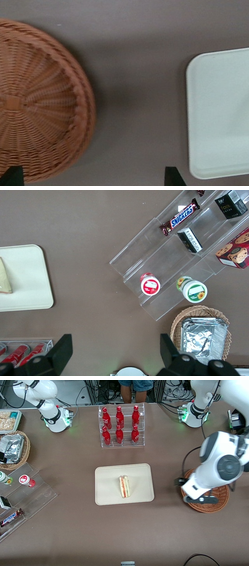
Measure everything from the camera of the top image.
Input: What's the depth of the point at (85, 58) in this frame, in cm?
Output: Its depth is about 41.6 centimetres.
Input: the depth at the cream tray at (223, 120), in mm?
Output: 471 millimetres or so.
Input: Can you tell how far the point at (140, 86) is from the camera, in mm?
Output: 439 millimetres from the camera.
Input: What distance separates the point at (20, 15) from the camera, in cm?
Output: 38.5 centimetres or so.
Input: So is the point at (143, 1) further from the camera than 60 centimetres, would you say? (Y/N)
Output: N
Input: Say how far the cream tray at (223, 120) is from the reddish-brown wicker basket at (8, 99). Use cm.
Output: Around 40.6 centimetres.
